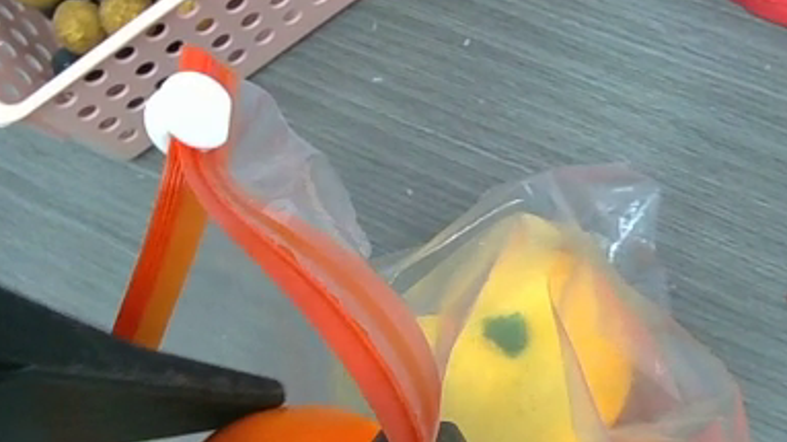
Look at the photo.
To reach the white slider, the yellow fruit at pixel (527, 397) would have to move horizontally in the image, toward the left.
The vertical direction in the picture that takes the white slider to the yellow fruit at pixel (527, 397) is down.
toward the yellow fruit at pixel (527, 397), the camera-relative depth direction for the white slider: farther
